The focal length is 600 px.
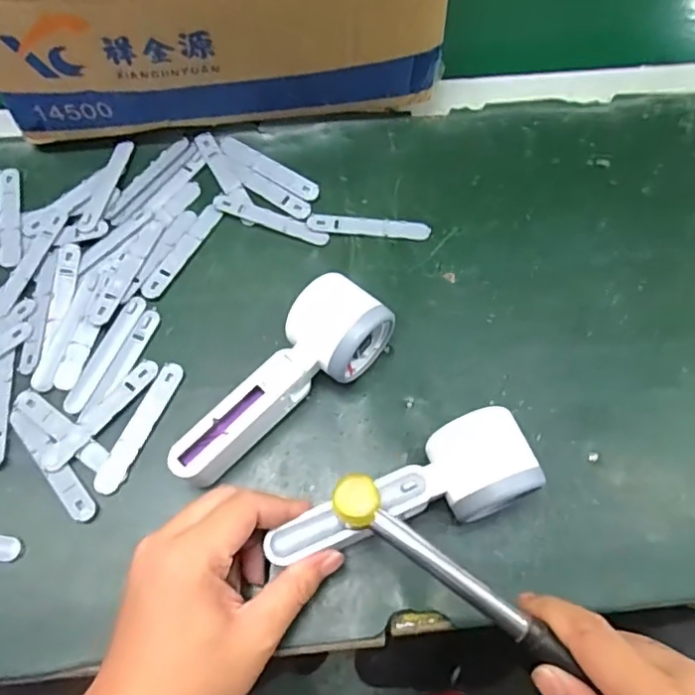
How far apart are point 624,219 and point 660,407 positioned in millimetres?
159

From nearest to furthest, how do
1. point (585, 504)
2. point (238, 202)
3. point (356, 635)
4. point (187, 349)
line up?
1. point (356, 635)
2. point (585, 504)
3. point (187, 349)
4. point (238, 202)

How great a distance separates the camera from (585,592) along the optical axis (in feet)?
1.208

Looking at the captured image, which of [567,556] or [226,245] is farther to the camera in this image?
[226,245]

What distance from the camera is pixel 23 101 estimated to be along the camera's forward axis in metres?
0.453

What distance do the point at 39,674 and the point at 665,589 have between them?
37.5cm

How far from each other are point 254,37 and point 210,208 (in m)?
0.131

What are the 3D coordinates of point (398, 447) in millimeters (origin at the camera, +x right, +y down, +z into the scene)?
(34, 67, 406)

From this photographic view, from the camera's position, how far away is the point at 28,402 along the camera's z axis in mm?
410

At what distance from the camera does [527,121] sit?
1.694 ft

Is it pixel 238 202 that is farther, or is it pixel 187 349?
pixel 238 202

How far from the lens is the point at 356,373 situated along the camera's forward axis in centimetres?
42.0

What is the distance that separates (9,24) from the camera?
390mm

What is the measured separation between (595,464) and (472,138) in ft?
0.926

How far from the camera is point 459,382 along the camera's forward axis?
427 millimetres

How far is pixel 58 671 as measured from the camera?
1.144 ft

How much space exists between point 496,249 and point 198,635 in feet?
1.110

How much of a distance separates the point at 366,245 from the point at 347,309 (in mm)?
90

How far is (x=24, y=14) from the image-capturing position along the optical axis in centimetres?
38.2

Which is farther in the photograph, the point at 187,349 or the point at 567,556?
the point at 187,349

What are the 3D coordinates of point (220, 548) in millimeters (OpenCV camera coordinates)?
(-65, 102, 308)

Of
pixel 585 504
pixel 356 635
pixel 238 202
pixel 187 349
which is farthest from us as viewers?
pixel 238 202

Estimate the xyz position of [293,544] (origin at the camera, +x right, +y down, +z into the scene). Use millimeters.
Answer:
(-31, 113, 346)
